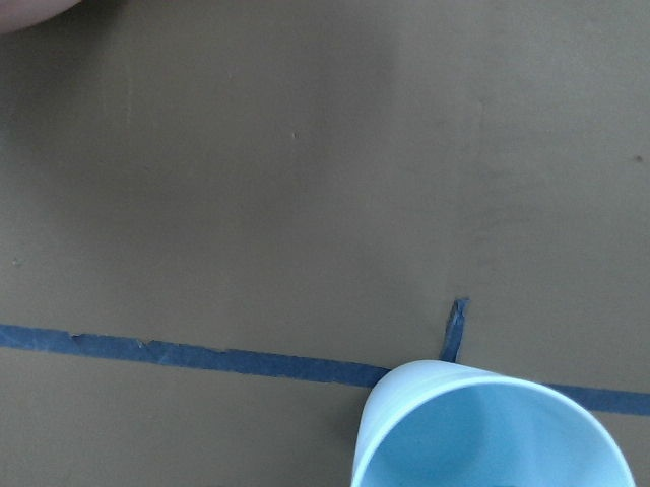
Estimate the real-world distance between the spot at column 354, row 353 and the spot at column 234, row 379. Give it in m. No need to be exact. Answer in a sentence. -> Measured in 3D, the distance from the spot at column 354, row 353 to the spot at column 234, row 379 is 0.05 meters.
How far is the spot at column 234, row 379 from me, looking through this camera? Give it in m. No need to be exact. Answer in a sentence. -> The spot at column 234, row 379 appears at a camera distance of 0.20 meters.
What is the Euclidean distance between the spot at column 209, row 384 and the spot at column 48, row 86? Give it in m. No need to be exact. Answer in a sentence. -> The Euclidean distance from the spot at column 209, row 384 to the spot at column 48, row 86 measures 0.15 meters.
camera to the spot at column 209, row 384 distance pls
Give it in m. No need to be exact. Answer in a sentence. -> The camera's distance to the spot at column 209, row 384 comes out to 0.20 meters.
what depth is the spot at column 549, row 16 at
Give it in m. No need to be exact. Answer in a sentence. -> The camera depth at the spot at column 549, row 16 is 0.21 meters.
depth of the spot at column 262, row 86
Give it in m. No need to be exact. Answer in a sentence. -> Relative to the camera, the spot at column 262, row 86 sits at a depth of 0.21 meters.
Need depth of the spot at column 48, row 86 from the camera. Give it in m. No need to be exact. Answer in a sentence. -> Seen from the camera, the spot at column 48, row 86 lies at a depth of 0.21 meters.
